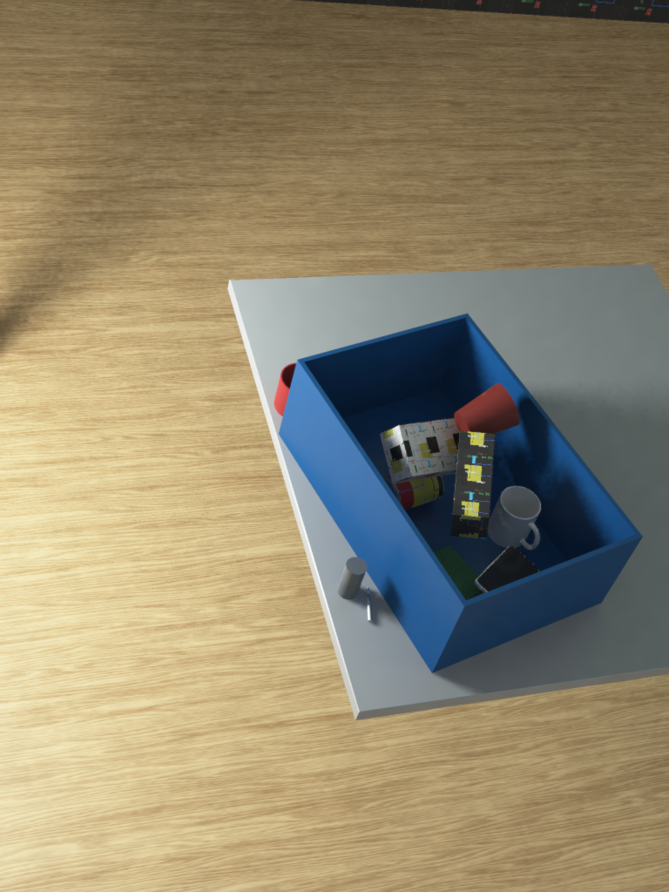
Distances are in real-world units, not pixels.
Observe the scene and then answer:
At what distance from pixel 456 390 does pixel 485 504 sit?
453 mm

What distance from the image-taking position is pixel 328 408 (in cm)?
249.4

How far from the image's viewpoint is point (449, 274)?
123.48 inches

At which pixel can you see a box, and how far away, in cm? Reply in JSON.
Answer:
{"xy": [473, 485], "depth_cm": 245.9}

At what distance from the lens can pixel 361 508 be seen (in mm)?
2486

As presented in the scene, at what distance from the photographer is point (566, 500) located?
2.593 metres

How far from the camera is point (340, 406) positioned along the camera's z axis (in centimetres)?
273.7

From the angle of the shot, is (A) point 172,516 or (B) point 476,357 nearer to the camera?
(B) point 476,357

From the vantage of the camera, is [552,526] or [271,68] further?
[271,68]

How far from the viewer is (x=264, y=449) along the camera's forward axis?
3.743 meters

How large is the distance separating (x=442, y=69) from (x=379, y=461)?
2853 millimetres

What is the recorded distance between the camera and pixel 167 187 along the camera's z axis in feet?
14.368

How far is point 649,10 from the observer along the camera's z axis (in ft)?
18.459

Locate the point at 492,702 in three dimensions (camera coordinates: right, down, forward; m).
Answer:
(0.396, 0.642, 3.359)

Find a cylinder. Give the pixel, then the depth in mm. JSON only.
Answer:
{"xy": [352, 577], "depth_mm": 2437}

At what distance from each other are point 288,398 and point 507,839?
1.228 m

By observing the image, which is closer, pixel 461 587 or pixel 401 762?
pixel 461 587

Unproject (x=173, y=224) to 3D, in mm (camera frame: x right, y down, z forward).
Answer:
(-512, -706, 4271)

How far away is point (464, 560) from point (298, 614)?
35.79 inches
